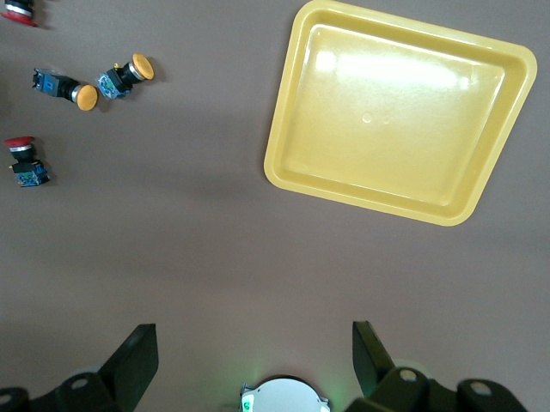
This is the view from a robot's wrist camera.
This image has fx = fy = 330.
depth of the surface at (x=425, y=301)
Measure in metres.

0.600 metres

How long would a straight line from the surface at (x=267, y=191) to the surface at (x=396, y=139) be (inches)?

8.5 inches

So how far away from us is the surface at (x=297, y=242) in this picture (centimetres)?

57.7 centimetres

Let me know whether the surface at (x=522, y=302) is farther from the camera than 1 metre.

nope

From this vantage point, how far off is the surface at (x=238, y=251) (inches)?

23.3 inches

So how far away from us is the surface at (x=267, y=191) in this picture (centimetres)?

54.9 centimetres

